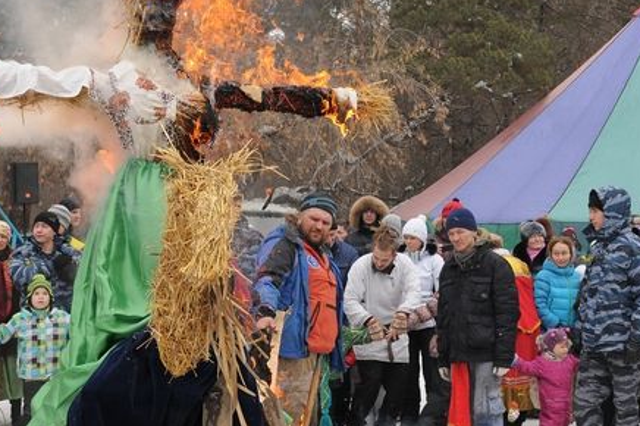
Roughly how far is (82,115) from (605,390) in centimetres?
421

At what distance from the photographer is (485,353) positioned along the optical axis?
24.7 feet

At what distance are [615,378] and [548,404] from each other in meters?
1.42

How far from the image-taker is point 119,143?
4773 mm

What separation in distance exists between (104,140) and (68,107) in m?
0.22

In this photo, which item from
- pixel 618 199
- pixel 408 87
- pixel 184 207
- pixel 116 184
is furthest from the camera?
pixel 408 87

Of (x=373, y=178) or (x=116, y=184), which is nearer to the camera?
(x=116, y=184)

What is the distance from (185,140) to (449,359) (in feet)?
11.2

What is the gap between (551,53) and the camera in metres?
21.5

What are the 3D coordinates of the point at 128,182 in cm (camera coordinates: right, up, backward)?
(-72, 11, -472)

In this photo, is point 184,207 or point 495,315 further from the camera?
point 495,315

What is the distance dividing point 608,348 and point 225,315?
3997 mm

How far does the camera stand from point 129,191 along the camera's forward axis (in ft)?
15.5

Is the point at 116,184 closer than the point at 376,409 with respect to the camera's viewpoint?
Yes

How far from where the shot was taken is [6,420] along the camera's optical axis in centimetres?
1036

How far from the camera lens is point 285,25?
23334 mm

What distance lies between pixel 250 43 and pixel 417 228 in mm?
6308

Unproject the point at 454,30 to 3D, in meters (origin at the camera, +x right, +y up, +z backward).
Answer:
(2.35, 3.20, -21.89)

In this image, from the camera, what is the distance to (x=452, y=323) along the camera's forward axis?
25.3 ft

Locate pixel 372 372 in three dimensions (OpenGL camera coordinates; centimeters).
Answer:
(39, -118, -928)

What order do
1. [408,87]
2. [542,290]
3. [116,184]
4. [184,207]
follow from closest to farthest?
[184,207] < [116,184] < [542,290] < [408,87]

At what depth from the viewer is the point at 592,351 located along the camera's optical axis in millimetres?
7649

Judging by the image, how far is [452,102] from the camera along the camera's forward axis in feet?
78.6
